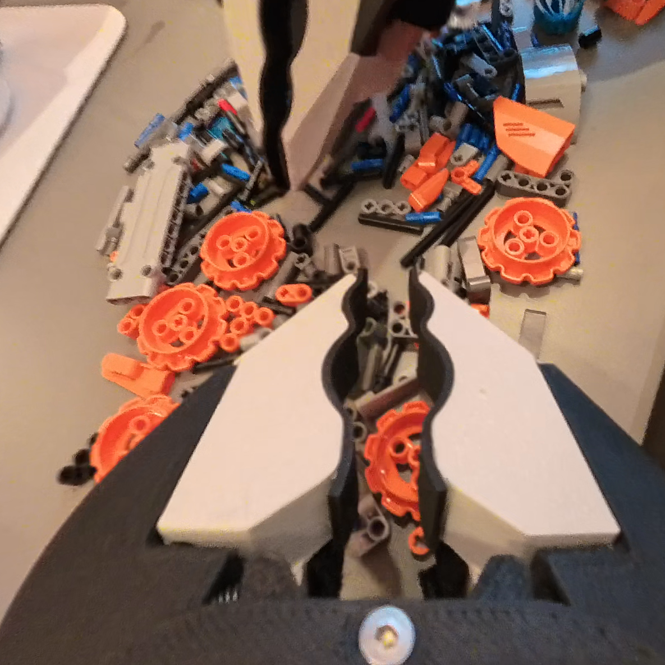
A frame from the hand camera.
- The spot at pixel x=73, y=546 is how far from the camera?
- around 2.7 inches
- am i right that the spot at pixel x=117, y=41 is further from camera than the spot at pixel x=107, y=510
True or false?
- true
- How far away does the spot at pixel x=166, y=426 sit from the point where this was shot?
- around 3.4 inches
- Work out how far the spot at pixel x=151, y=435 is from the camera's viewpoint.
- around 3.3 inches
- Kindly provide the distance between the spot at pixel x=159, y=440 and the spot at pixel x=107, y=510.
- around 0.5 inches
